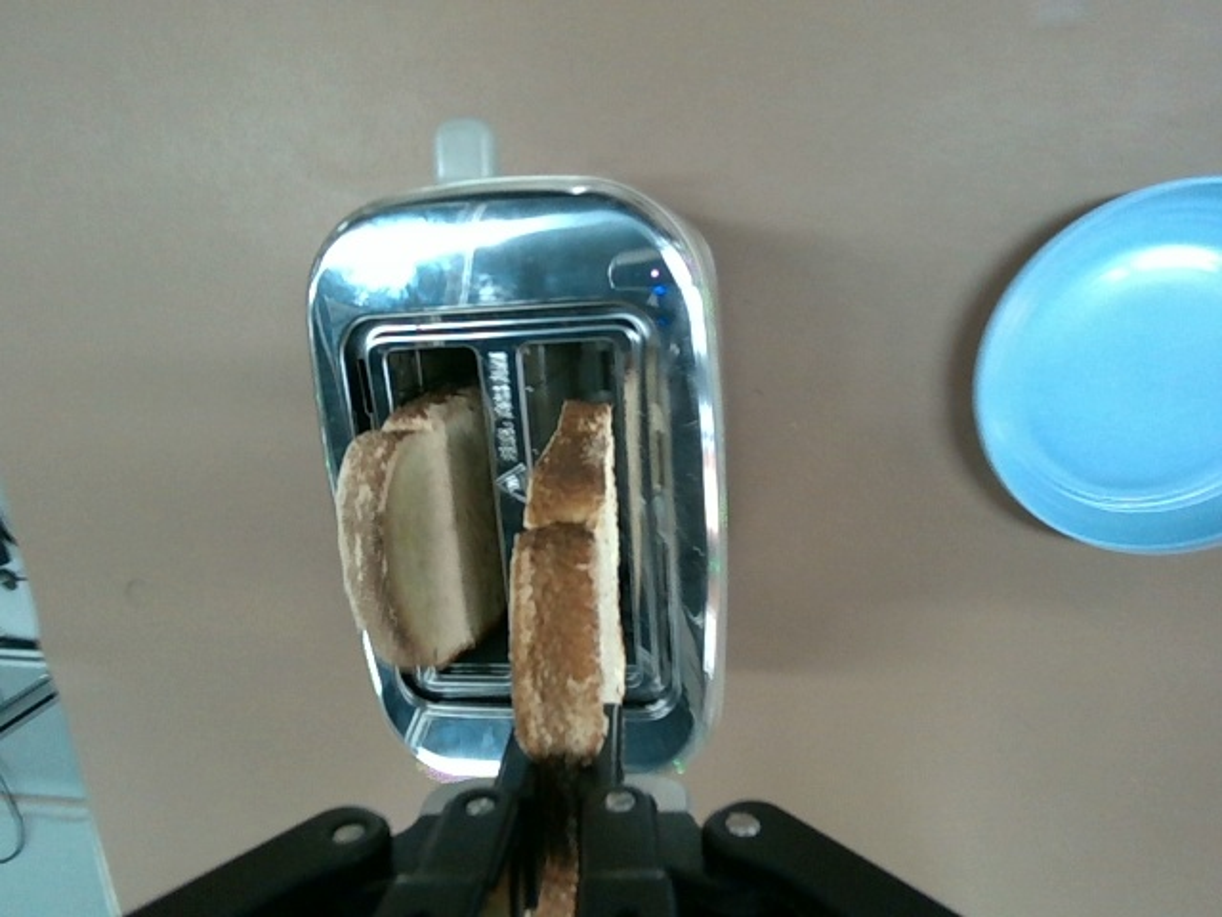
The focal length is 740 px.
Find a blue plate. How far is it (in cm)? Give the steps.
Position in the image: (1117, 363)
Opposite edges: (1096, 209), (1096, 545)
Span in pixels = 545 − 209 = 336 px
Physical span ≈ 18.6 cm
Depth = focal length × physical span ÷ span in pixels = 740 × 18.6 ÷ 336 = 41.0 cm
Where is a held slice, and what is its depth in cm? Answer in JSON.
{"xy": [568, 640], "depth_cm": 13.5}
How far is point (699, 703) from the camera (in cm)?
30.9
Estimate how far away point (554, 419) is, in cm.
28.1
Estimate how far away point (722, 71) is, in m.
0.40
